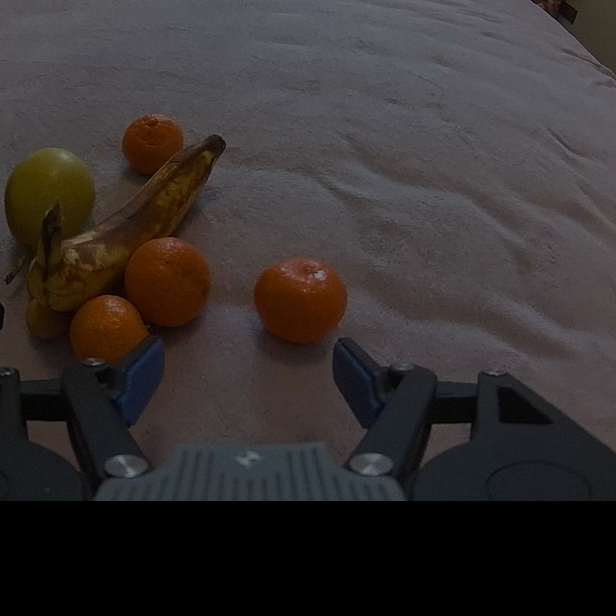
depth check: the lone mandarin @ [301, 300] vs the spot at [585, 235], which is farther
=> spot at [585, 235]
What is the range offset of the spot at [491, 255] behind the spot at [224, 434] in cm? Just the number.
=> 9.7
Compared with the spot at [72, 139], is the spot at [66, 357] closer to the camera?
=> Yes
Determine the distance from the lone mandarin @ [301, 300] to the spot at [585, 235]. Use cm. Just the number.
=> 28.6
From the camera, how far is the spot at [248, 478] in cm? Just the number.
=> 5.1
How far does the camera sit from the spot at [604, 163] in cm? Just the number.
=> 41.8
